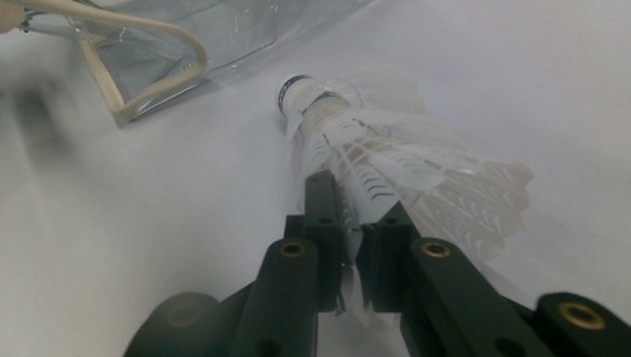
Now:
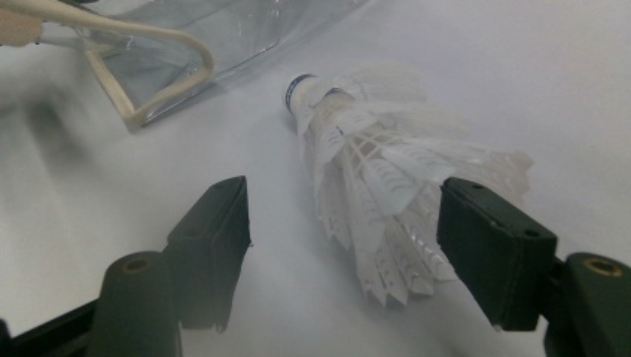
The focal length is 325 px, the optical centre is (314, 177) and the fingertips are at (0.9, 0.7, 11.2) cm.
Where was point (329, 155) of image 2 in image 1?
[316, 162]
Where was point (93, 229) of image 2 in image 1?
[72, 228]
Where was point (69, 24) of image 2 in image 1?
[57, 13]
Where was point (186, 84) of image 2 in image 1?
[178, 79]
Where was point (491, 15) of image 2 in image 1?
[497, 16]
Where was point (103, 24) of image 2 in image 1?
[93, 15]
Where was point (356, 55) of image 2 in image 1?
[356, 56]
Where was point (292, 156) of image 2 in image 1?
[282, 160]
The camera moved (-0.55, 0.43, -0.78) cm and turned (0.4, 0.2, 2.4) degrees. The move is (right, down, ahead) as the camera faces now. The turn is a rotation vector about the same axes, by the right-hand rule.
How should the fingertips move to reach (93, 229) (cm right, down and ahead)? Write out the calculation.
Same point in image 1: (72, 228)
Lens distortion: small
With the camera's turn undone = (72, 228) rotated by (-0.4, -0.2, -2.4) degrees = (72, 241)
Disparity in x = 72 - 93 = -21 px
Pixels from centre = 72 - 314 = -242 px
Depth = (focal length * move right - pixels from centre * move ahead) / disparity = (325 * (-0.55) - (-242) * (-0.78)) / (-21) = (-178.75 - 188.76) / (-21) = -367.51 / (-21) = 17.5 cm
Right of the camera ≈ -12.1 cm
Down from the camera ≈ 2.8 cm
From the fingertips = (right, down, depth) - fingertips = (-12.1, 2.8, 17.5) - (0.9, 0.7, 11.2) = (-13.0, 2.1, 6.3) cm
If I closed now, would that point be between the fingertips? no
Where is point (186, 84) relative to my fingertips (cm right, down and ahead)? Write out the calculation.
Same point in image 1: (178, 79)
Lens distortion: small
With the camera's turn undone = (178, 79) rotated by (-0.4, -0.2, -2.4) degrees = (173, 87)
Disparity in x = 173 - 186 = -13 px
Pixels from centre = 173 - 314 = -141 px
Depth = (focal length * move right - pixels from centre * move ahead) / disparity = (325 * (-0.55) - (-141) * (-0.78)) / (-13) = (-178.75 - 109.98) / (-13) = -288.73 / (-13) = 22.2 cm
Right of the camera ≈ -8.8 cm
Down from the camera ≈ -6.5 cm
From the fingertips = (right, down, depth) - fingertips = (-8.8, -6.5, 22.2) - (0.9, 0.7, 11.2) = (-9.7, -7.2, 11.0) cm
If I closed now, would that point be between the fingertips? no
